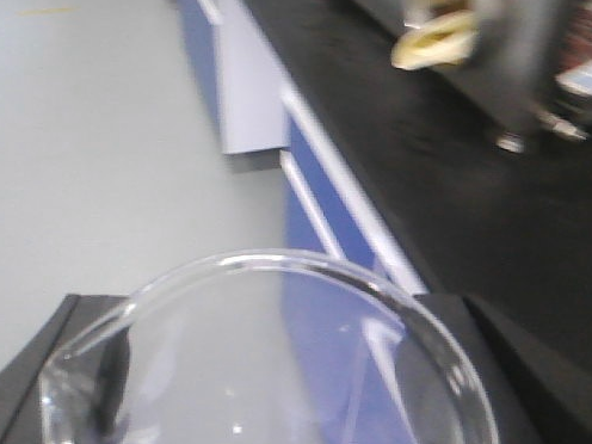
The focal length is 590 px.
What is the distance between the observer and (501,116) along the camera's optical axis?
28.11 inches

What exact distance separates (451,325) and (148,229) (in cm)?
158.3

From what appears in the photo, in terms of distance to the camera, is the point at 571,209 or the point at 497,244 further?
the point at 571,209

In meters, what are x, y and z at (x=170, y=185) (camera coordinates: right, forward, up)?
(-0.380, 1.773, 0.110)

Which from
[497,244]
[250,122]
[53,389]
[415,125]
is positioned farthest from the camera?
[250,122]

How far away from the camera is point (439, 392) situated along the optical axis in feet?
0.329

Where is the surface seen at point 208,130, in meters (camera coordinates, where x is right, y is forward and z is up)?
(-0.299, 1.999, 0.313)

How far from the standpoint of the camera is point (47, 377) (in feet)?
0.300

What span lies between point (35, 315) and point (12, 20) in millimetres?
1825

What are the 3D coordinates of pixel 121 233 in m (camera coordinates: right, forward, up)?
(-0.479, 1.616, -0.031)

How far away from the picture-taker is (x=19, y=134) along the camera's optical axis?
6.429 feet

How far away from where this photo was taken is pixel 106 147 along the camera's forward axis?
1918 millimetres

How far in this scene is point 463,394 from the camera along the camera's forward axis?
96 mm

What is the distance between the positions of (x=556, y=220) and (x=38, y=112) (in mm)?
1893

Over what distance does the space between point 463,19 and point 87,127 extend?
5.242 ft

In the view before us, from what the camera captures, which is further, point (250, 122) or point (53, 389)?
point (250, 122)

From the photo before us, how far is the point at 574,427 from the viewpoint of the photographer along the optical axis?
0.080 metres

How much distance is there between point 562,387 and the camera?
8.9 cm

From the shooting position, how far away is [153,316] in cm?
10.7

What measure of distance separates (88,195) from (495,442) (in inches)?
69.68

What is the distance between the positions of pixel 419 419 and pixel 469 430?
0.050ft

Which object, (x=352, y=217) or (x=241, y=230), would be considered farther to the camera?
(x=241, y=230)

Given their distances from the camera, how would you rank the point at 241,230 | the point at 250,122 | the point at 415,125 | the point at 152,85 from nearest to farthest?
the point at 415,125 < the point at 241,230 < the point at 250,122 < the point at 152,85
